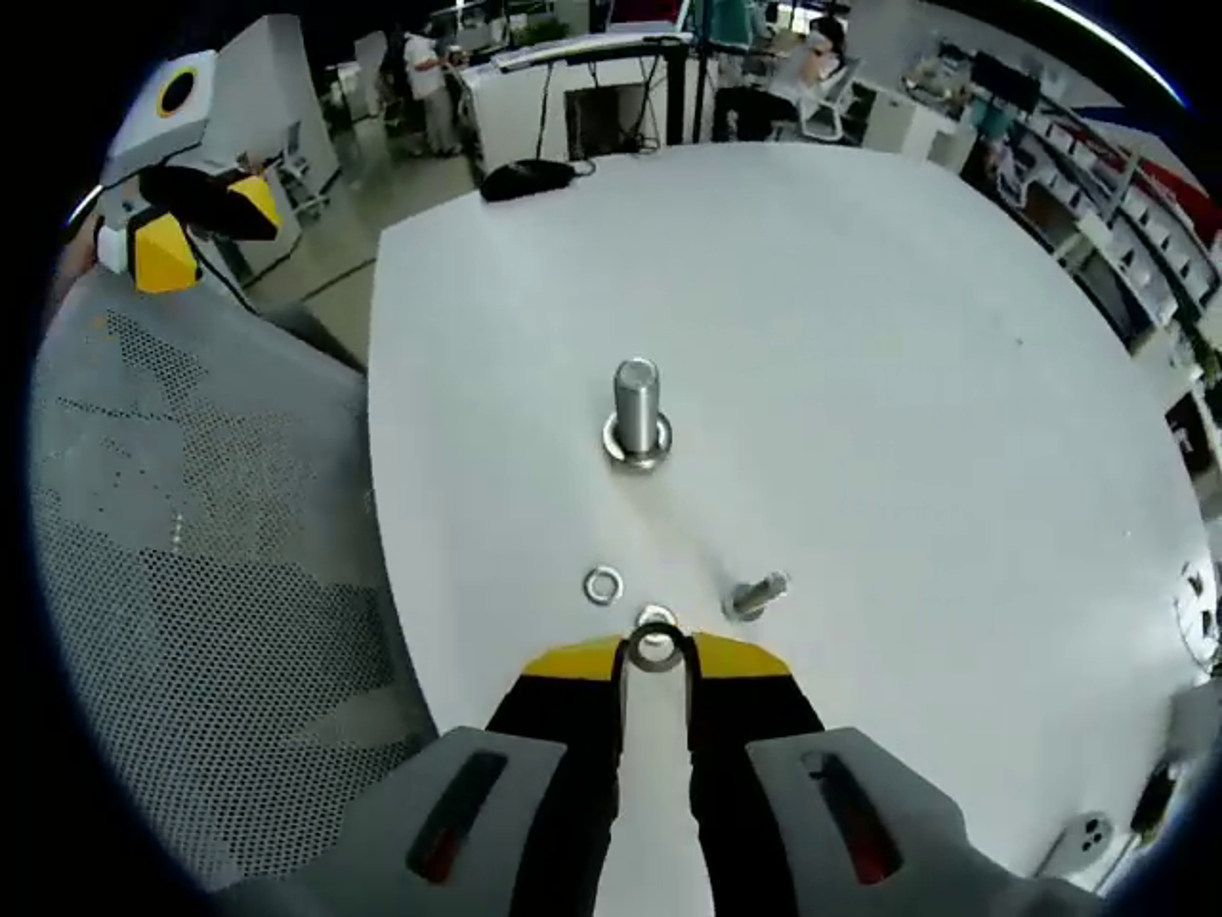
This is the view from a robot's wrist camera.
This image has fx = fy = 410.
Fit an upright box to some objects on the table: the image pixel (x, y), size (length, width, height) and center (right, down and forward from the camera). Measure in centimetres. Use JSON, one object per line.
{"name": "large silver bolt", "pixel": [745, 602], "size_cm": [1.8, 1.3, 5.8], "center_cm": [5.9, 5.8, 15.5]}
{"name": "large silver bolt", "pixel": [636, 436], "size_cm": [3.5, 2.5, 6.8], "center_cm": [1.2, -1.7, 19.2]}

